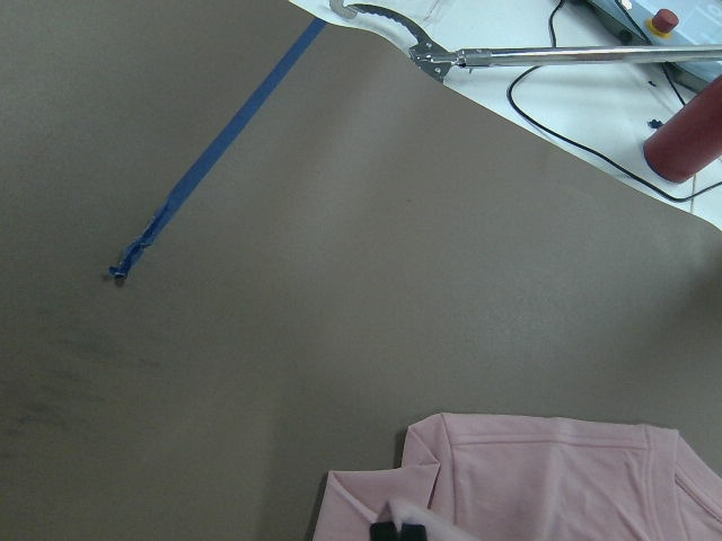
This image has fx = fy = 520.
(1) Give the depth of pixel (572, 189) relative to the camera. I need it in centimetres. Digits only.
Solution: 38.9
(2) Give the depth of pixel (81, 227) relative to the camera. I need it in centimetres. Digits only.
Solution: 28.0
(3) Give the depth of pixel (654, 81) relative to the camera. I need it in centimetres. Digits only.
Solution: 65.9
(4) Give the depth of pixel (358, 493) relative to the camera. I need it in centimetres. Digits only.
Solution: 25.6
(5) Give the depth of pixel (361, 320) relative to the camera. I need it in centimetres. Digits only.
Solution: 29.9
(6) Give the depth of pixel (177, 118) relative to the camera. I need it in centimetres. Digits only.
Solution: 32.6
